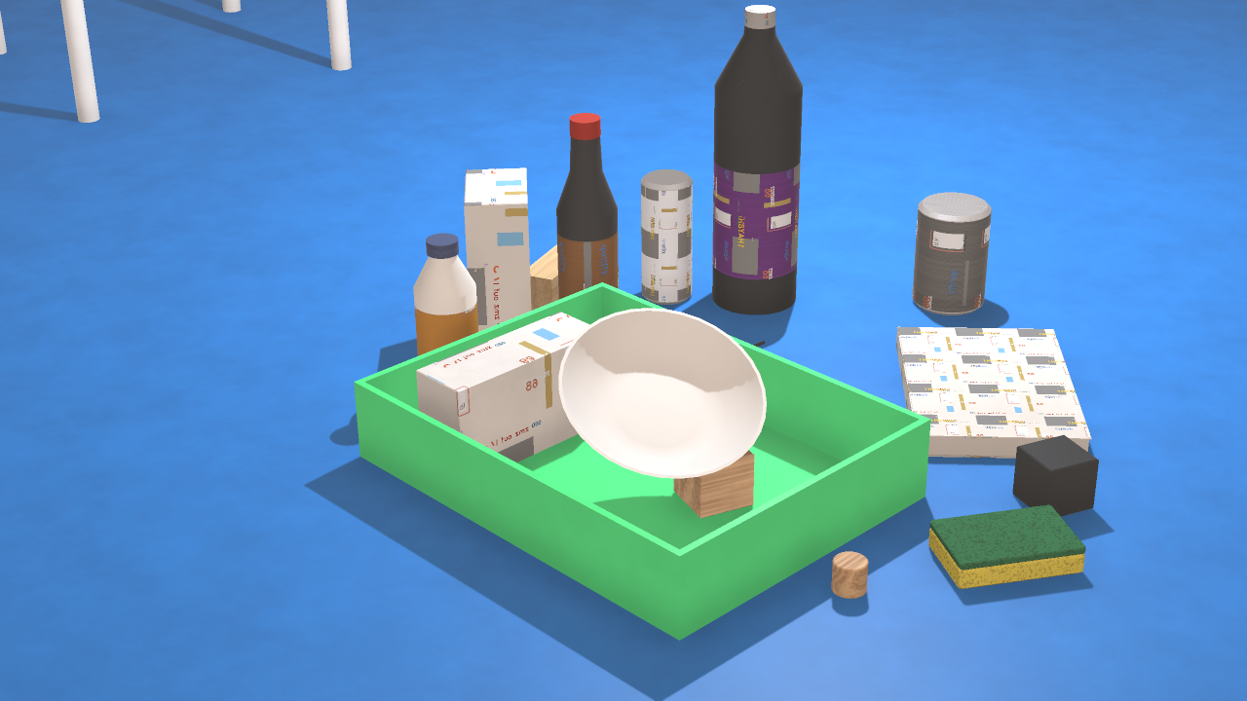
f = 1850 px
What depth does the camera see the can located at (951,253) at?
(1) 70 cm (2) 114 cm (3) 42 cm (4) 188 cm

(4) 188 cm

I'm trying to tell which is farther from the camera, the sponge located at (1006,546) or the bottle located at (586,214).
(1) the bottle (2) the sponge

(1) the bottle

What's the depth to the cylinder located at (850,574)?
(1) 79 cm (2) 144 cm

(2) 144 cm

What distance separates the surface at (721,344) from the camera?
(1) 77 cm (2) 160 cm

(2) 160 cm

